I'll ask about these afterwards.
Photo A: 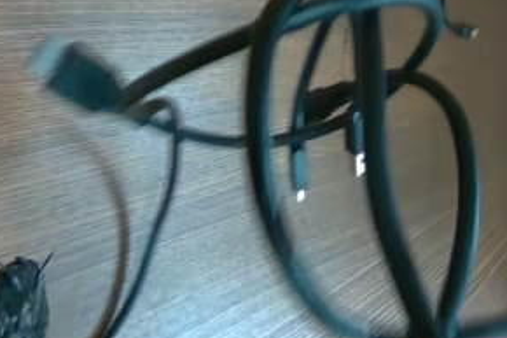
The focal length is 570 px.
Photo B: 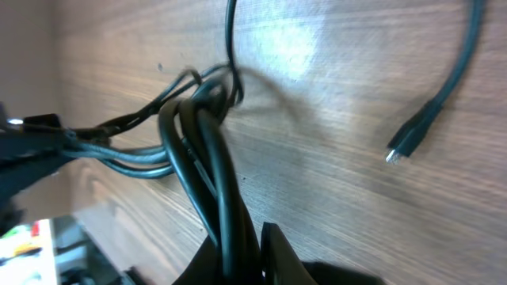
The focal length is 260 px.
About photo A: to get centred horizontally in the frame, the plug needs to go right.
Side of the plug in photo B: right.
